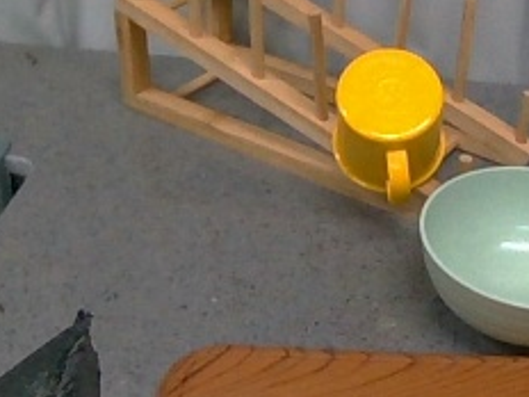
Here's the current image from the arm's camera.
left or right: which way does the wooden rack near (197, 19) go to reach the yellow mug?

right

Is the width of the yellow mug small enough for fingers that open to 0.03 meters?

Nope

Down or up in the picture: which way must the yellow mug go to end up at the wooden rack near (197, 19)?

up

